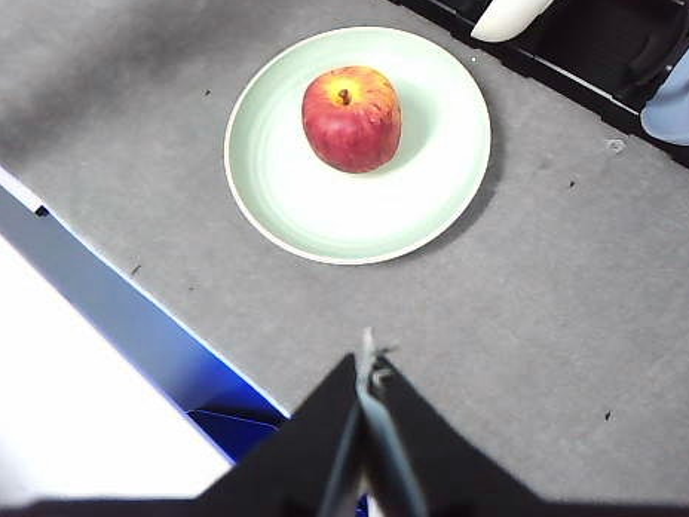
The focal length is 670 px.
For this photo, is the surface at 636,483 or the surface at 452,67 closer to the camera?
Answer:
surface at 636,483
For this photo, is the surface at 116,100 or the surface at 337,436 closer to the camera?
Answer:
surface at 337,436
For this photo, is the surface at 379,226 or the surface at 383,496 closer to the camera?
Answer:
surface at 383,496
